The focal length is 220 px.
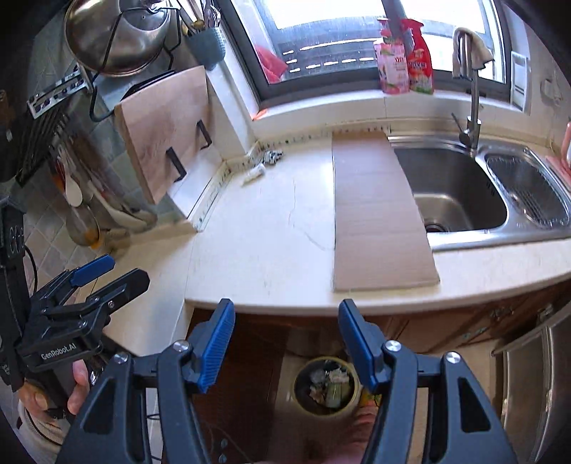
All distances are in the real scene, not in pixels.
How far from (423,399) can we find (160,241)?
119.6cm

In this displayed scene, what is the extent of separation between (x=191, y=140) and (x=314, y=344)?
0.646 meters

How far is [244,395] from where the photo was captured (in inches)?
24.09

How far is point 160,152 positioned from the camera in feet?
1.174

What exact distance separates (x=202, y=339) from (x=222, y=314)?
0.073 ft

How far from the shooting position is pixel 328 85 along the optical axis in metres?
0.613

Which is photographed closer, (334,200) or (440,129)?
(334,200)

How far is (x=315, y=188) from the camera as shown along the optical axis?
48.8 cm

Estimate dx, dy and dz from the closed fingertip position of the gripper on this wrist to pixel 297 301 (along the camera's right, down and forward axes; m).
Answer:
(0.017, 0.050, 0.203)

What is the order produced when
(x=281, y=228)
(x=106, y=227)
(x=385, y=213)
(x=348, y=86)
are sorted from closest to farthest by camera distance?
1. (x=385, y=213)
2. (x=281, y=228)
3. (x=106, y=227)
4. (x=348, y=86)

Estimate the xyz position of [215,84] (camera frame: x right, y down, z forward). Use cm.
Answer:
(-19.6, -44.4, 46.0)

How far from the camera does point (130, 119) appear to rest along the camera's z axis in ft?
0.798

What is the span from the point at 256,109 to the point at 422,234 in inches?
26.64

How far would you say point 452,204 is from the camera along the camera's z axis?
55.5 cm

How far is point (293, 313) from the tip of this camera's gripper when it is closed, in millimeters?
229

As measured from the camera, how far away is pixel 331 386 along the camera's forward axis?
75.5 cm

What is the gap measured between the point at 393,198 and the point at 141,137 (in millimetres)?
484

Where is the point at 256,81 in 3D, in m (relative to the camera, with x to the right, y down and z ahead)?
(-0.109, -0.603, 0.641)

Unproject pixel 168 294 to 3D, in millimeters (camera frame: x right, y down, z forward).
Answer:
(-261, 111, 427)

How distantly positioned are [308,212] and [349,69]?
0.591 meters

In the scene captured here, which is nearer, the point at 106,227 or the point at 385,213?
the point at 385,213

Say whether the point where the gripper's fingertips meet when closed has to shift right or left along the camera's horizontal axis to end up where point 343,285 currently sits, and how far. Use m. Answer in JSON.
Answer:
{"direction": "right", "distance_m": 0.083}

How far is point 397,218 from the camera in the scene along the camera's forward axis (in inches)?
13.98

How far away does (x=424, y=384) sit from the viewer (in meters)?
0.061

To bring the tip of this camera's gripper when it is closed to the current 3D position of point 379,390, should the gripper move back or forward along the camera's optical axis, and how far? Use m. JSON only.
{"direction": "back", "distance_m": 0.067}

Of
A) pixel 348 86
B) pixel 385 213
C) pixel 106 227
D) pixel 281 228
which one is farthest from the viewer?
pixel 348 86
